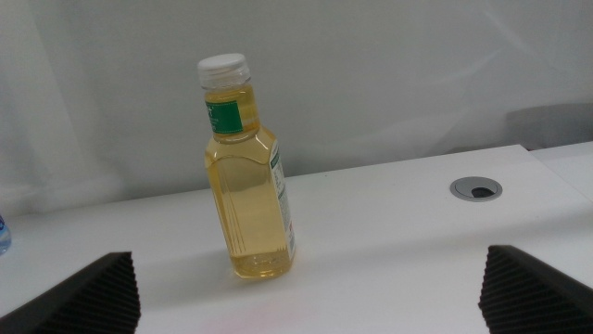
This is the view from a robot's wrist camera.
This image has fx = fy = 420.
To fit around the yellow bottle, the fingers should spread 6 cm.
Tip to tip, the yellow bottle measures about 21 cm.
